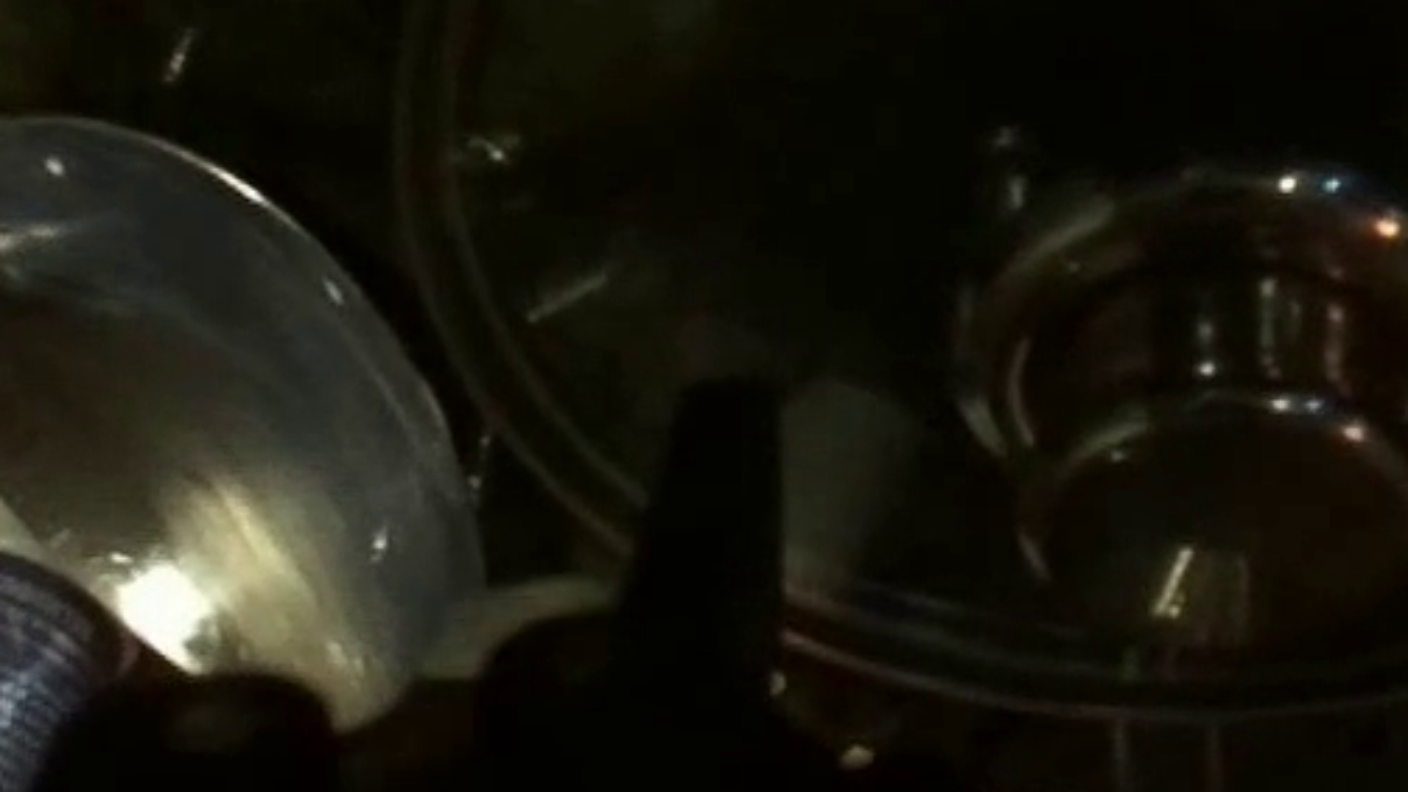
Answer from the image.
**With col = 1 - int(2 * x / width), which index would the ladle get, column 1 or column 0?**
Column 1

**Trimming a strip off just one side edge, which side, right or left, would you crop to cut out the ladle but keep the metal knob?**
Left

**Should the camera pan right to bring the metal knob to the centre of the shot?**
Yes

